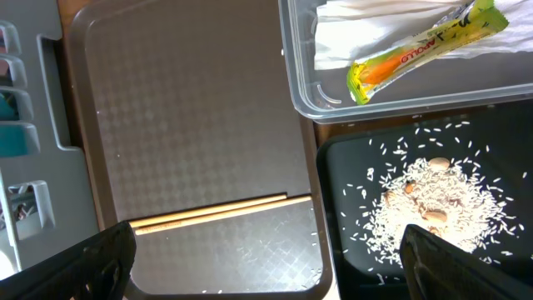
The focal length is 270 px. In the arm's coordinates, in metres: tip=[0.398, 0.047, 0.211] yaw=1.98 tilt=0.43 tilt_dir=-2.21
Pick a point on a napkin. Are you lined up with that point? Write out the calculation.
Napkin: at (366, 30)
Going straight down, the gripper lands at: (308, 170)
Offset right in the image: about 0.056 m
Offset up in the image: about 0.139 m
Image right, in the arm's axes = (cos(yaw), sin(yaw)) = (cos(1.98), sin(1.98)) = (-0.398, 0.917)
Image up, in the arm's axes = (-sin(yaw), cos(yaw)) = (-0.917, -0.398)
Move = offset right * image right + offset up * image up = 0.056 * (-0.398, 0.917) + 0.139 * (-0.917, -0.398) = (-0.150, -0.004) m
New position = tip + move = (0.398, 0.047) + (-0.150, -0.004) = (0.248, 0.043) m
Length of the move = sqrt((-0.150)^2 + (-0.004)^2) = 0.150 m
Lined up (within 0.02 m)? 0.150 >= 0.02, so no
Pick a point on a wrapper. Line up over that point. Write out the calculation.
Wrapper: at (425, 46)
Going straight down, the gripper lands at: (308, 170)
Offset right in the image: about 0.106 m
Offset up in the image: about 0.120 m
Image right, in the arm's axes = (cos(yaw), sin(yaw)) = (cos(1.98), sin(1.98)) = (-0.398, 0.917)
Image up, in the arm's axes = (-sin(yaw), cos(yaw)) = (-0.917, -0.398)
Move = offset right * image right + offset up * image up = 0.106 * (-0.398, 0.917) + 0.120 * (-0.917, -0.398) = (-0.152, 0.049) m
New position = tip + move = (0.398, 0.047) + (-0.152, 0.049) = (0.246, 0.096) m
Length of the move = sqrt((-0.152)^2 + 0.049^2) = 0.160 m
Lined up before moving (within 0.02 m)? 0.160 >= 0.02, so no
